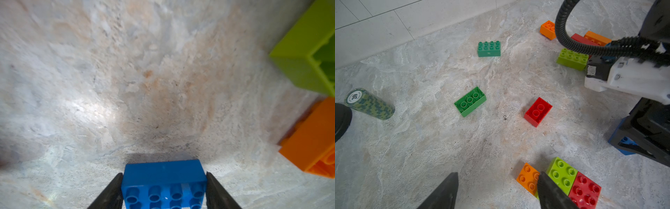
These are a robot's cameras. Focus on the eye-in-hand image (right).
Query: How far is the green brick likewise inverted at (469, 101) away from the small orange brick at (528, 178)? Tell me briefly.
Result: Just about 0.176 m.
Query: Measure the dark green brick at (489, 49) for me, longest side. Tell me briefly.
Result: About 0.062 m, I think.
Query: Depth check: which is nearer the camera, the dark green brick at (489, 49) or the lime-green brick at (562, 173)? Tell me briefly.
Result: The closer one is the lime-green brick.
